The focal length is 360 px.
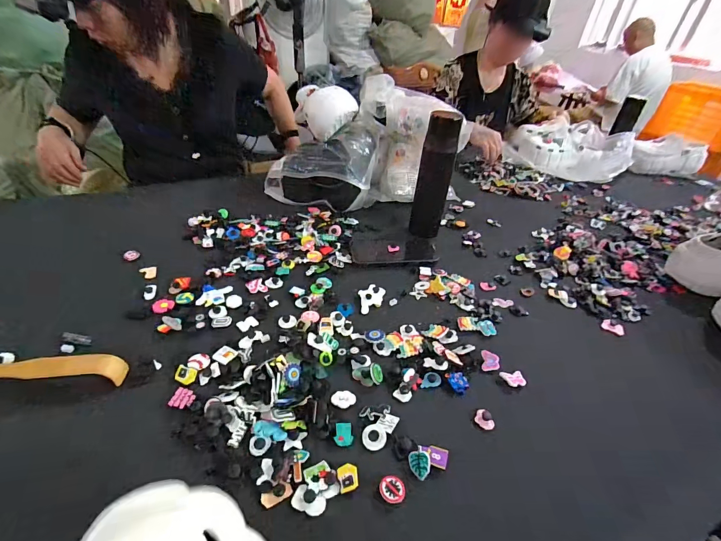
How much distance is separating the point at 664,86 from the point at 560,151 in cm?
156.6

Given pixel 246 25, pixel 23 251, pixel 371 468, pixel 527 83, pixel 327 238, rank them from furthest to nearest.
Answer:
1. pixel 246 25
2. pixel 527 83
3. pixel 23 251
4. pixel 327 238
5. pixel 371 468

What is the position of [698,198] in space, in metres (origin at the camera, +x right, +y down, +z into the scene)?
(0.945, -0.203, 0.997)

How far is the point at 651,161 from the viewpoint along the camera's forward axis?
3.576 ft

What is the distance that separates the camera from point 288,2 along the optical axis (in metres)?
2.275

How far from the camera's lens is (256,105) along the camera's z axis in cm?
109.5

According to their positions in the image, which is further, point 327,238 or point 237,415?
point 327,238

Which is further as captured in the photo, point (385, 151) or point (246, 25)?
point (246, 25)

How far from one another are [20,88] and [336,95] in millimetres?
1742

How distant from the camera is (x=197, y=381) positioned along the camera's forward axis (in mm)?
423

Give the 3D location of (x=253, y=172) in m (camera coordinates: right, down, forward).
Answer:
(-0.351, -0.322, 1.167)

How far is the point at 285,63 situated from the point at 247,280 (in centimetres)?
242.1

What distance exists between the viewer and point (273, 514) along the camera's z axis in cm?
32.4

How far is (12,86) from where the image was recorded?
1.555 m

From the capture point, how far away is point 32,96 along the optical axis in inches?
62.83

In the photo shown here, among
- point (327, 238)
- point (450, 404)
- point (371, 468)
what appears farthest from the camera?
point (327, 238)

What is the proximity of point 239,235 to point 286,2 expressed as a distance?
2.315 metres

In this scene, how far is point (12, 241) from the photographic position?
2.471ft

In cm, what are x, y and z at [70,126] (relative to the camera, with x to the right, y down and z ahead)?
(-75.7, -37.5, 92.9)

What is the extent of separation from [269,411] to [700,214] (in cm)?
110.0

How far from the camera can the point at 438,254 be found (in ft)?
2.238

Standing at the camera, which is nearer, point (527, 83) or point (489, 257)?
point (489, 257)

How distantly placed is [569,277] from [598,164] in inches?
23.66
